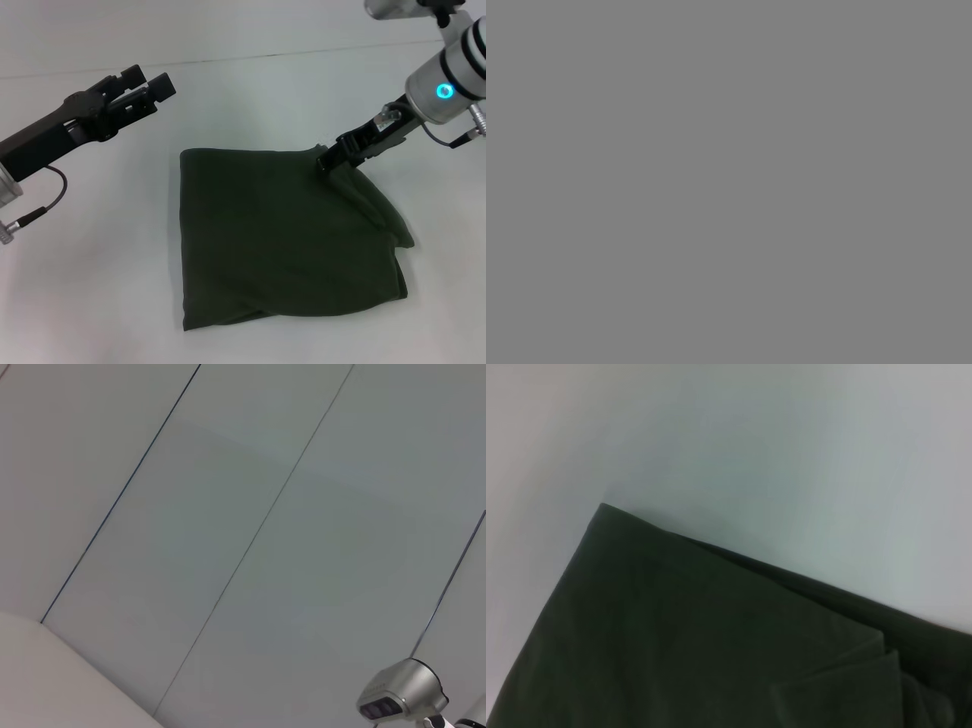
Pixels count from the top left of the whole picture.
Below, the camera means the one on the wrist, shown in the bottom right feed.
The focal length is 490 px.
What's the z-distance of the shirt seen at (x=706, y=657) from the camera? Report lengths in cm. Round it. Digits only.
28

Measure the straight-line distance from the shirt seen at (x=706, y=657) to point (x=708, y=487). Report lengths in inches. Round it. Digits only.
5

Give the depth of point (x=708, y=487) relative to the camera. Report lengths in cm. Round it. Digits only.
34

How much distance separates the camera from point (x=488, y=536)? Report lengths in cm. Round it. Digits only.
38

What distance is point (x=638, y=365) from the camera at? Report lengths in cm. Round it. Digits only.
40

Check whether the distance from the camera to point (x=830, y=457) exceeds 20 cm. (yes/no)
yes

